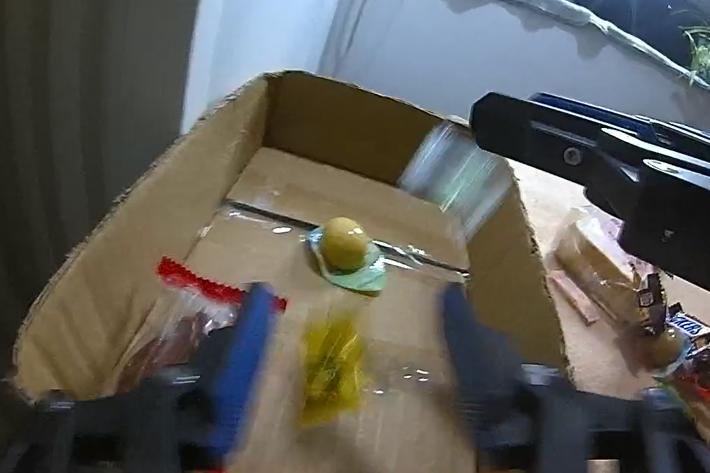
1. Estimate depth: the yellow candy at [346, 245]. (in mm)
229 mm.
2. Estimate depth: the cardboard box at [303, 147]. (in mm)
317 mm.
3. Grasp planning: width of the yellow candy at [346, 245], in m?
0.027 m.
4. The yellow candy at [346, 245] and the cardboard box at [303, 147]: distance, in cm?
11.2 cm.
